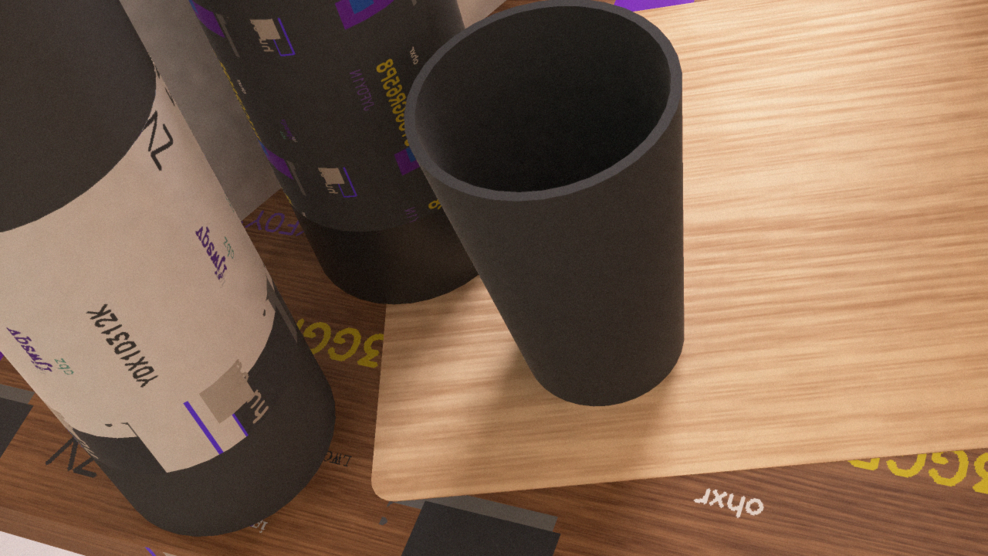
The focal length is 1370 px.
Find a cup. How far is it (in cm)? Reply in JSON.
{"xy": [583, 239], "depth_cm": 35.8}
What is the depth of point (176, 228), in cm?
35.3
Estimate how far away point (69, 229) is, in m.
0.328
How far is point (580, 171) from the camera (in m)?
0.430
